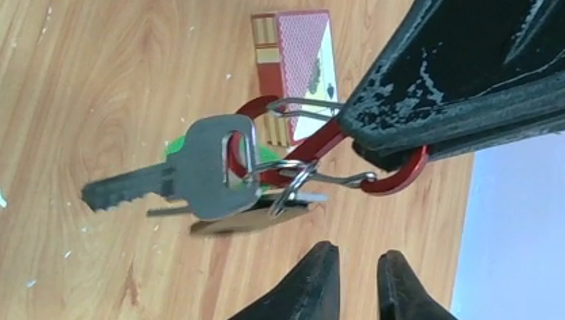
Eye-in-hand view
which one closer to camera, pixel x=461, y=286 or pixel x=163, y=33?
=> pixel x=163, y=33
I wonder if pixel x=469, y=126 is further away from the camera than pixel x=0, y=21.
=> no
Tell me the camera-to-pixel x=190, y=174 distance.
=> 5.5 in
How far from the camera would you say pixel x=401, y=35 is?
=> 4.9 in
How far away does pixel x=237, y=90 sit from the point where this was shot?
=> 15.5 in
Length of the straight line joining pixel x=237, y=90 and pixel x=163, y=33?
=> 2.6 in
